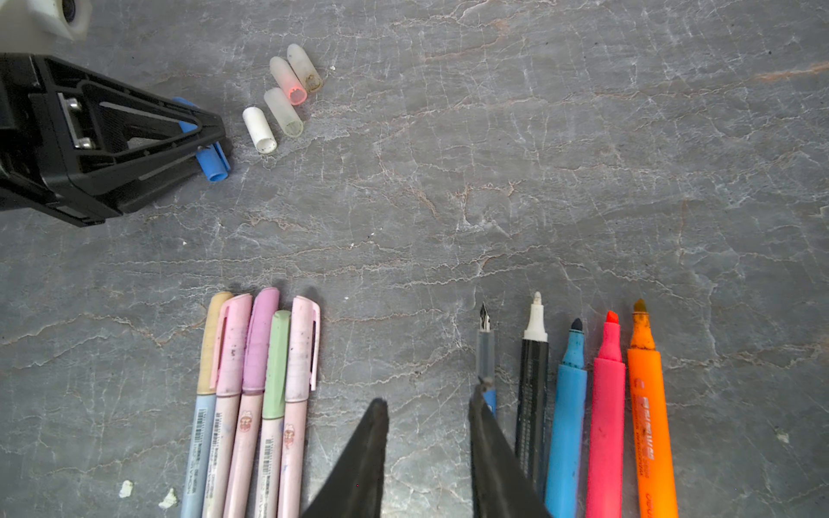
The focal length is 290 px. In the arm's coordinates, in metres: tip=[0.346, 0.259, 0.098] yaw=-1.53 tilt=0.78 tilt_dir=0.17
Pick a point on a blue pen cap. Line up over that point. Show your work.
Blue pen cap: pixel (211, 157)
Spot straight below the gripper: (441, 387)
Offset right in the picture: about -0.157 m
Offset up in the picture: about 0.140 m
Picture right, in the arm's axes = (cos(yaw), sin(yaw)) = (cos(-1.53), sin(-1.53)) = (0.041, -0.999)
Picture up, in the arm's axes = (-sin(yaw), cos(yaw)) = (0.999, 0.041)
Move = offset right * picture right + offset up * picture up = -0.157 * (0.041, -0.999) + 0.140 * (0.999, 0.041) = (0.133, 0.163) m
New position = tip + move = (0.346, 0.259) + (0.133, 0.163) = (0.479, 0.422) m
Distance to move = sqrt(0.133^2 + 0.163^2) = 0.210 m
Lined up already (within 0.02 m)? 0.210 >= 0.02, so no
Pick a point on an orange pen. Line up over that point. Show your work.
Orange pen: pixel (654, 462)
Spot straight below the gripper: (441, 387)
Offset right in the picture: about 0.107 m
Offset up in the picture: about -0.029 m
Picture right, in the arm's axes = (cos(yaw), sin(yaw)) = (cos(-1.53), sin(-1.53)) = (0.041, -0.999)
Picture up, in the arm's axes = (-sin(yaw), cos(yaw)) = (0.999, 0.041)
Move = offset right * picture right + offset up * picture up = 0.107 * (0.041, -0.999) + (-0.029) * (0.999, 0.041) = (-0.025, -0.108) m
New position = tip + move = (0.346, 0.259) + (-0.025, -0.108) = (0.321, 0.151) m
Distance to move = sqrt((-0.025)^2 + (-0.108)^2) = 0.111 m
Lined up already (within 0.02 m)? 0.111 >= 0.02, so no
